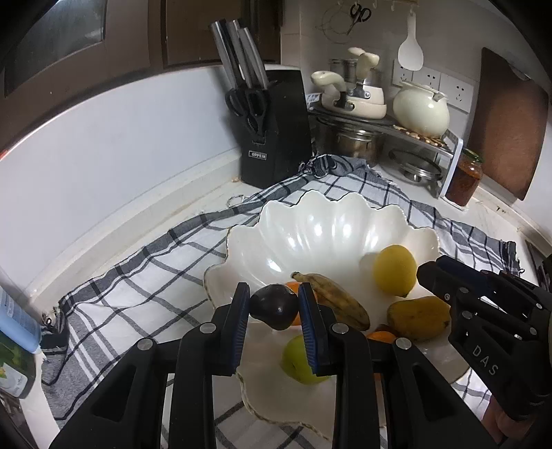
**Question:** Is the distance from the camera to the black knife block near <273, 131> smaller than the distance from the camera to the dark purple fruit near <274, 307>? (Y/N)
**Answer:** N

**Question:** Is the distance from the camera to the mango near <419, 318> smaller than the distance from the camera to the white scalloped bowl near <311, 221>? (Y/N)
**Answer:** Y

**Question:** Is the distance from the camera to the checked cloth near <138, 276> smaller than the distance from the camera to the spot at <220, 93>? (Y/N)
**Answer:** Y

